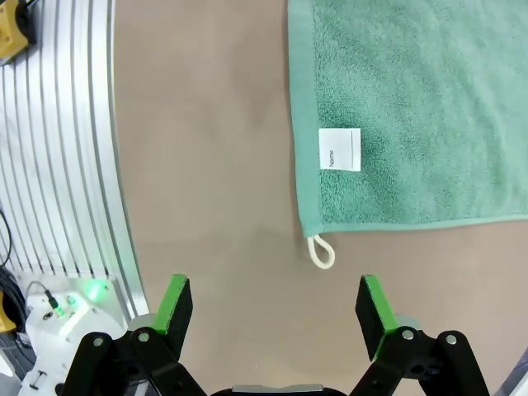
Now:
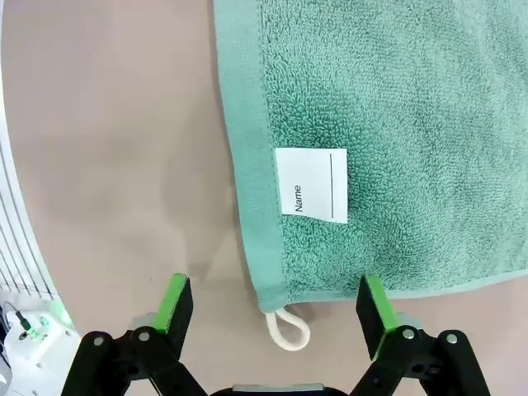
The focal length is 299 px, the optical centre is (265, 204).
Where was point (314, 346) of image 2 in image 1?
[337, 269]
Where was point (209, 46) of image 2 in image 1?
[284, 67]
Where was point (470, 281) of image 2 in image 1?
[439, 221]
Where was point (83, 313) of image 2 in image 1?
[158, 256]
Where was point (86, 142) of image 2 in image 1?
[194, 119]
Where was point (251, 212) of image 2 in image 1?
[303, 166]
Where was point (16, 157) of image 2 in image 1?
[124, 127]
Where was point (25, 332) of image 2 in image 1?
[51, 311]
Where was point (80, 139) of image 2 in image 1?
[190, 117]
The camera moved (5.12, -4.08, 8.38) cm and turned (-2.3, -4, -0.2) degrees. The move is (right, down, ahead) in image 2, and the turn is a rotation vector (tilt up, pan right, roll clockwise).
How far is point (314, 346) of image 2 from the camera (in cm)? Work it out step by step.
In image 1: (337, 269)
Lens distortion: too large to triangulate
Estimated depth ≈ 17.3 cm
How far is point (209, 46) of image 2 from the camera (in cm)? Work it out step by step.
In image 1: (284, 67)
Lens distortion: too large to triangulate
Estimated depth ≈ 11.0 cm
